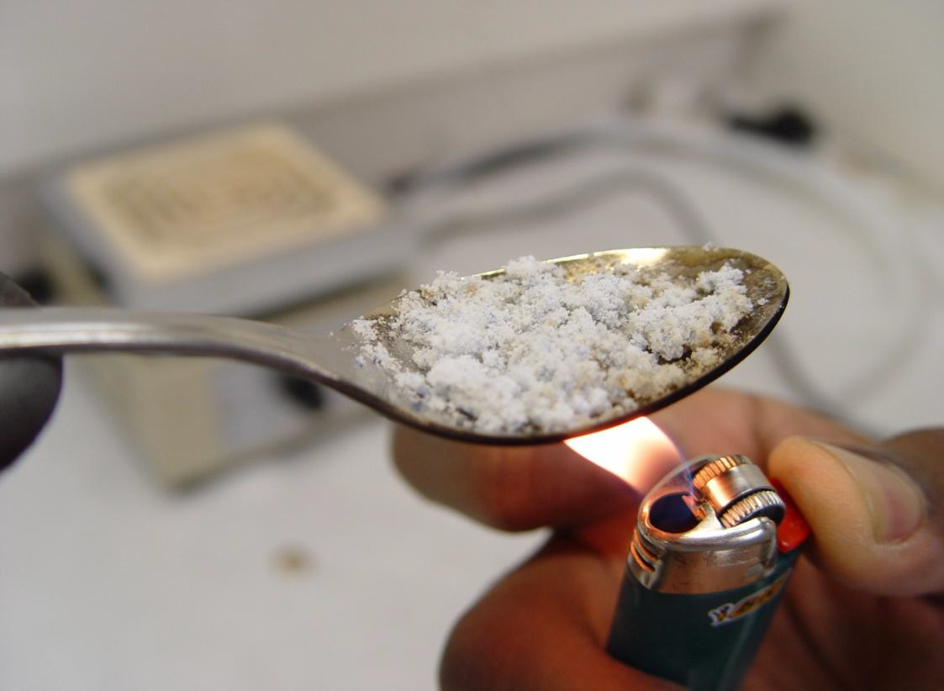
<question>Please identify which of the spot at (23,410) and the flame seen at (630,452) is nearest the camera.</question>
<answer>The spot at (23,410)</answer>
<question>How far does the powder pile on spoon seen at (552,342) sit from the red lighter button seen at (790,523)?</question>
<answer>0.040 metres</answer>
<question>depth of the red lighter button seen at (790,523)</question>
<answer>0.132 metres</answer>
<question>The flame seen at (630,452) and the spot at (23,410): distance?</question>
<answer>0.076 metres</answer>
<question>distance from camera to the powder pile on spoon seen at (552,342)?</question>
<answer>0.124 metres</answer>
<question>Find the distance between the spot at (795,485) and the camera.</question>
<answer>0.140 metres</answer>
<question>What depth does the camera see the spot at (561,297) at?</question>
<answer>0.131 metres</answer>
